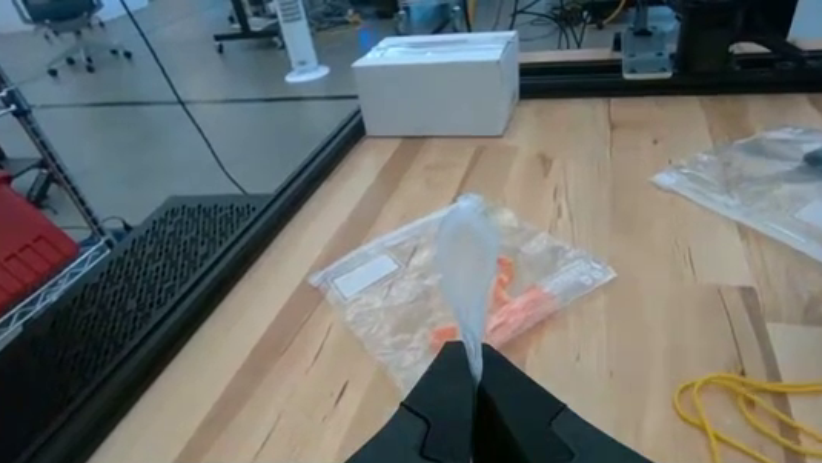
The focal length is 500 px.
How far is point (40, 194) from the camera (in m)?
2.218
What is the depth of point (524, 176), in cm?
45.0
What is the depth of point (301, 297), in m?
0.363
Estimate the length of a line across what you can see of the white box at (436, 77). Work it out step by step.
Actual size ~ 10.8 cm
Endpoints: (434, 36), (439, 134)
Size in the image = sqrt((439 - 434)**2 + (134 - 36)**2) = 98 px
